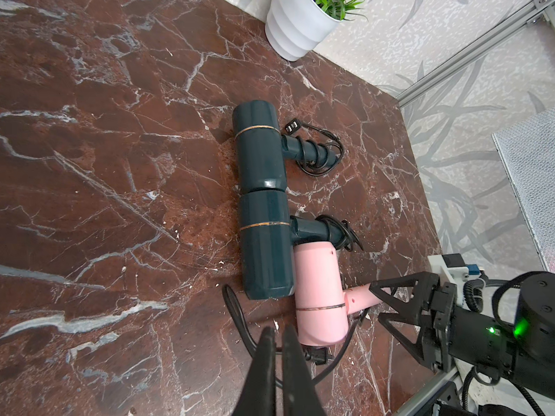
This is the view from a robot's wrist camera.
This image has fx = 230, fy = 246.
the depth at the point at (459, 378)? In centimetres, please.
52.0 centimetres.
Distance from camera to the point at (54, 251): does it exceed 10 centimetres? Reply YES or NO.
YES.
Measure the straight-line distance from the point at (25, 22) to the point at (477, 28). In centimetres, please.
90.2 centimetres.
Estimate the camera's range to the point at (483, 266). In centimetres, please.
62.8 centimetres.
